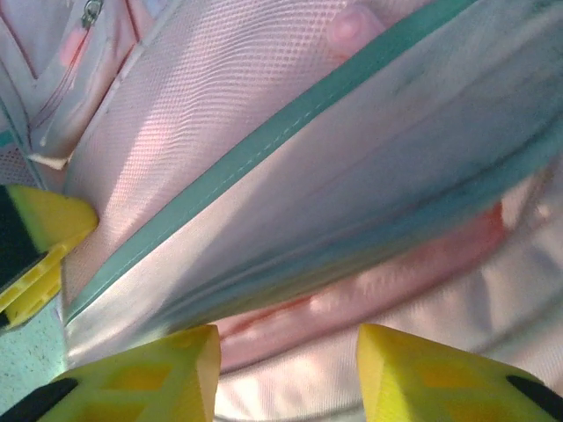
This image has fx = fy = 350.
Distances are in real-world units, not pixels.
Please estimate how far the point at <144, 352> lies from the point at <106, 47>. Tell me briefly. Best guess: 0.154 metres.
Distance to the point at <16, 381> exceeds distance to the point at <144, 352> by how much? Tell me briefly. 0.273 metres more distance.
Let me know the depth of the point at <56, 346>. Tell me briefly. Roughly 0.319 metres.
